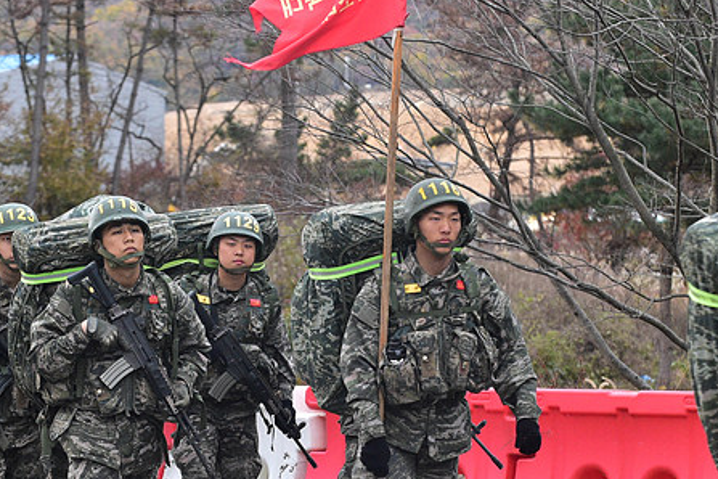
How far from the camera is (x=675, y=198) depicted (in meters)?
24.5

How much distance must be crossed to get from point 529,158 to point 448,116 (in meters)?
19.7

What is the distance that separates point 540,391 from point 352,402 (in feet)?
18.7

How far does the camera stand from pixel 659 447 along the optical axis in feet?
67.4

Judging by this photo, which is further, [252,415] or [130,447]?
[252,415]

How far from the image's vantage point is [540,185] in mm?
49467

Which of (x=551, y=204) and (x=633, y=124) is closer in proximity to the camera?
(x=633, y=124)

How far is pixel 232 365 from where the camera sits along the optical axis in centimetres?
1875

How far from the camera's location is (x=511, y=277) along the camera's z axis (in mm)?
51595

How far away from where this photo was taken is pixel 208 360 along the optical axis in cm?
1886

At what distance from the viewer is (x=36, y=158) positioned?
76.6 m

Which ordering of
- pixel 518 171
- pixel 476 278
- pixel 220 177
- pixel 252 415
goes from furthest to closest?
pixel 220 177 → pixel 518 171 → pixel 252 415 → pixel 476 278

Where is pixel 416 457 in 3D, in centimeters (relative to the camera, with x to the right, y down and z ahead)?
(28, 106, 1579)

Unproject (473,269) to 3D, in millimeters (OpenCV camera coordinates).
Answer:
(563, 147, 16091)

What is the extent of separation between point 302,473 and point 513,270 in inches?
1125

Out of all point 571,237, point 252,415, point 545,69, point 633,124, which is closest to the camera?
point 252,415

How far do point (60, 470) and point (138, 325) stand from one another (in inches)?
186

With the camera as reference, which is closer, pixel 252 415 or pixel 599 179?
pixel 252 415

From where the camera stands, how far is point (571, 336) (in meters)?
45.8

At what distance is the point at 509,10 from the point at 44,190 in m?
55.6

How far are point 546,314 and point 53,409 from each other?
32.0m

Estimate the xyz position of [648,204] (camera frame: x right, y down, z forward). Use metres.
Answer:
(2.48, -0.30, 27.94)

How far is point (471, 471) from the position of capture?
72.1 ft
